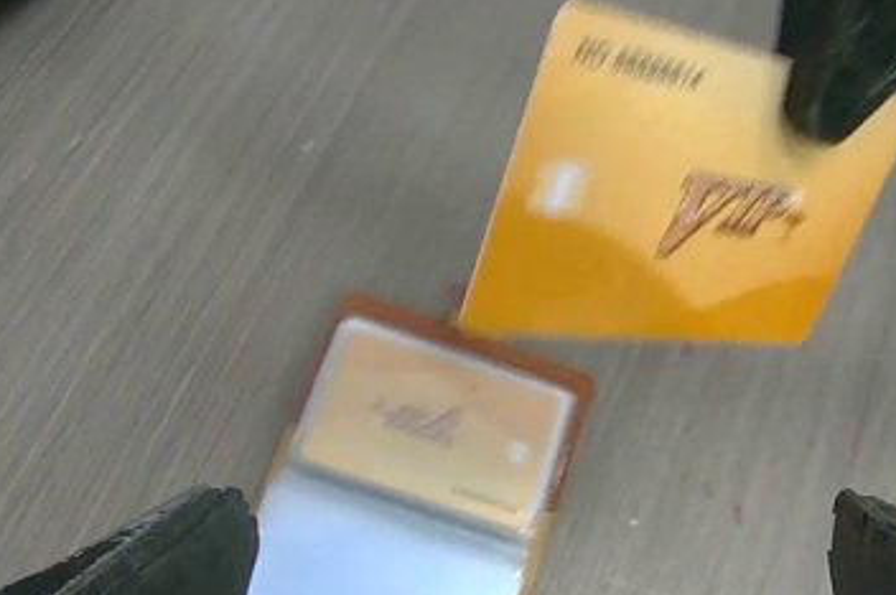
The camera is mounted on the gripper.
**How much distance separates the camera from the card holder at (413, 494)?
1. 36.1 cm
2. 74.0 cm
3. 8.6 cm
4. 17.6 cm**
1

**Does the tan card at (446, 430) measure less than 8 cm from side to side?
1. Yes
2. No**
1

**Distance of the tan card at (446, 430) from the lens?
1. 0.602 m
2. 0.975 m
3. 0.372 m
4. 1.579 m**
3

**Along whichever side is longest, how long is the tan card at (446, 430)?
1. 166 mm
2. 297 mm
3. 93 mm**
3

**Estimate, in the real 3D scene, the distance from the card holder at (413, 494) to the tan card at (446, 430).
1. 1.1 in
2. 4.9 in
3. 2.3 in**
1

